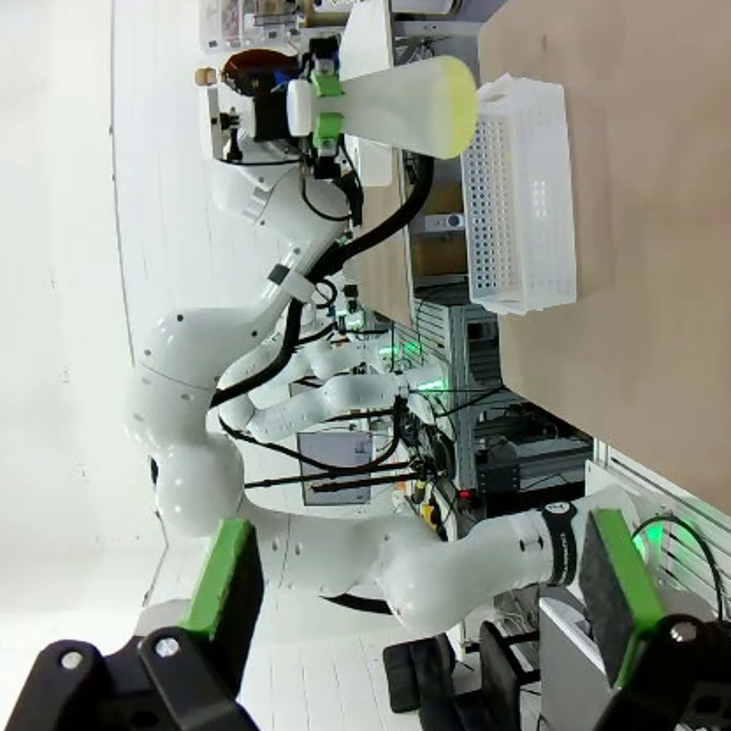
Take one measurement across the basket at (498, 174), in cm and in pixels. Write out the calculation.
Actual size: about 27.7 cm
Opposite edges: (510, 76), (525, 311)
Apparent size = sqrt((525 - 510)^2 + (311 - 76)^2) = 235 px
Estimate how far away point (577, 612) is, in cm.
105.7
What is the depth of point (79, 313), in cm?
432.6
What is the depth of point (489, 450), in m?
2.304
